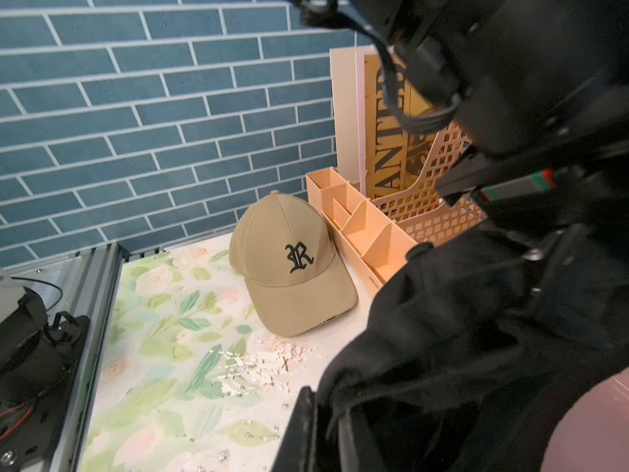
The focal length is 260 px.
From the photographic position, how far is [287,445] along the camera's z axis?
0.07 metres

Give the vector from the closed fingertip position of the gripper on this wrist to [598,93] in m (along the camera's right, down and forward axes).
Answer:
(0.086, -0.095, -0.012)

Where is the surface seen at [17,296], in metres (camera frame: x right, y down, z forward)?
(-0.361, 0.069, 0.327)

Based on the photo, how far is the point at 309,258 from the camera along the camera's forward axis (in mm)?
437

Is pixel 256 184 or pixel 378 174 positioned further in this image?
pixel 256 184

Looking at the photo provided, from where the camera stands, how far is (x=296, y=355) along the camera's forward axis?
1.225ft

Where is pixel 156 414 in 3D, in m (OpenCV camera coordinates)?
(-0.197, 0.207, 0.327)

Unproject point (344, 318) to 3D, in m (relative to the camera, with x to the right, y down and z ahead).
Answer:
(0.049, 0.123, 0.416)

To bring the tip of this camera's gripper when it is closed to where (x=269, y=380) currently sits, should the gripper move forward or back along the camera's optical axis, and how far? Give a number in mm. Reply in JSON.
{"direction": "forward", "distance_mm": 255}

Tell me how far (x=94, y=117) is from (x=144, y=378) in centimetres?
43.1

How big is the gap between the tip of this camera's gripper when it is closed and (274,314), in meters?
0.33

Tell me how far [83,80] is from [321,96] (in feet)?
1.46

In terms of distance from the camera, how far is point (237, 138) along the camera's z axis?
0.60 metres

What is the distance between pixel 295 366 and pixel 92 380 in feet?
0.93

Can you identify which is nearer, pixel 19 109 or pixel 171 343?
pixel 171 343

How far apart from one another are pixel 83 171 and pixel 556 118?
0.68 m

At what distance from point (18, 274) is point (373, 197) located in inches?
28.92

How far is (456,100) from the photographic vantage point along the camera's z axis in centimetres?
10.9

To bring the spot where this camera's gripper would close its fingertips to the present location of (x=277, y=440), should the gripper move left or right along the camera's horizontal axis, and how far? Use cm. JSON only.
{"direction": "left", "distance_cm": 4.5}

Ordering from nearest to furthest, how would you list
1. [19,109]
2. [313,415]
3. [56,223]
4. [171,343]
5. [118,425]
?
1. [313,415]
2. [118,425]
3. [171,343]
4. [19,109]
5. [56,223]

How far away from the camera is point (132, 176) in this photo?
1.823 feet

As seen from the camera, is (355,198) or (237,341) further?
(355,198)

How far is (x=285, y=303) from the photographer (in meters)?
0.41

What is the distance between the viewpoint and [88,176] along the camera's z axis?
0.53 metres

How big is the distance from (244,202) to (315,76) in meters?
0.32

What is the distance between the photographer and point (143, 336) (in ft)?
1.36

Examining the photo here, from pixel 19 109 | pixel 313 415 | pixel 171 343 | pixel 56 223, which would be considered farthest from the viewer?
pixel 56 223
